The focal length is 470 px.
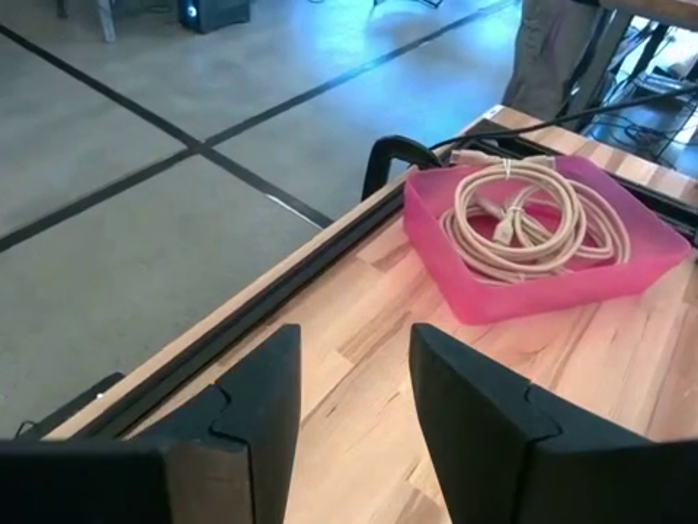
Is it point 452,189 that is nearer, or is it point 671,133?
point 452,189

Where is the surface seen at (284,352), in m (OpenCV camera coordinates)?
(-0.012, 0.017, 0.087)

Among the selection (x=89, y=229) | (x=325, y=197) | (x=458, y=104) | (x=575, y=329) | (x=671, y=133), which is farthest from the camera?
(x=458, y=104)

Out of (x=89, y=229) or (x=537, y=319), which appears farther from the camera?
(x=89, y=229)

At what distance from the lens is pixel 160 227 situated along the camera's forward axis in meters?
1.821

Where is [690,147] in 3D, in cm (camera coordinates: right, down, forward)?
(167.8, -56.3, 243.5)

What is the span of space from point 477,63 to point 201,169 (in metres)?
2.205

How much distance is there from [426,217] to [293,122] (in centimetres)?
215.0

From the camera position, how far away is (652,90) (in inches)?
93.51

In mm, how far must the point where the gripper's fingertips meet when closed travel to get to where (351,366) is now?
332

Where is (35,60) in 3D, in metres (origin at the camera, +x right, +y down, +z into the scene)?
(-1.935, -1.246, 2.765)

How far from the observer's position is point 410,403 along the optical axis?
0.414 m

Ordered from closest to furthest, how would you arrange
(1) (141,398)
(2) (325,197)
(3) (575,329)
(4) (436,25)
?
(1) (141,398) → (3) (575,329) → (2) (325,197) → (4) (436,25)

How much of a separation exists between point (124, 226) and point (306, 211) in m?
0.732

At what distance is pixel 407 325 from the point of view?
0.476m

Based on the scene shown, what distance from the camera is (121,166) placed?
2079mm

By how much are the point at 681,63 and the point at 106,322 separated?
3.366 m

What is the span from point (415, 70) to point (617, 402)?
3039 mm

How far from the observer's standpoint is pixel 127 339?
1433 millimetres

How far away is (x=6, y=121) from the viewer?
7.390 ft

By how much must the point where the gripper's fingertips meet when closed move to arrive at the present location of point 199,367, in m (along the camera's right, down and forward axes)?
(-0.134, 0.073, 0.297)

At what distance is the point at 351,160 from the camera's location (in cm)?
229.5

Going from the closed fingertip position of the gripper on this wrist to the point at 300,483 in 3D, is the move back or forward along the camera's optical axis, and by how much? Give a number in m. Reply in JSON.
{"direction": "forward", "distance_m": 0.243}

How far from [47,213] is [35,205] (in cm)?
7.6

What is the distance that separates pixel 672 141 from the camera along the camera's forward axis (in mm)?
2413

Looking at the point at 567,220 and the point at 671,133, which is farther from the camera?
the point at 671,133

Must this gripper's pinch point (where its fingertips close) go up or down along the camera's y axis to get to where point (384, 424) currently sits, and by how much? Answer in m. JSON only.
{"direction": "down", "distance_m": 0.116}
